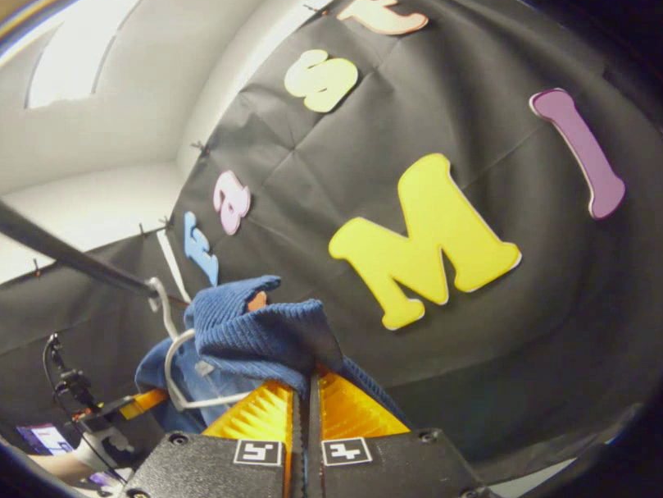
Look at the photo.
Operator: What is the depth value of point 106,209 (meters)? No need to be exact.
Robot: About 1.49 meters
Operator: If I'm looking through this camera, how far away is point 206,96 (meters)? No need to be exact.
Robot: About 1.62 meters
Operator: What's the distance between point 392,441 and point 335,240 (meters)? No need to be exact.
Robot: About 0.59 meters
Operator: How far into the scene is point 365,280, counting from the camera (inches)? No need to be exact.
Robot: About 24 inches
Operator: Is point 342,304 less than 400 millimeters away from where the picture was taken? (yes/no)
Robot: No
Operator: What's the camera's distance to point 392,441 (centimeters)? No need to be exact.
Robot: About 6 centimeters
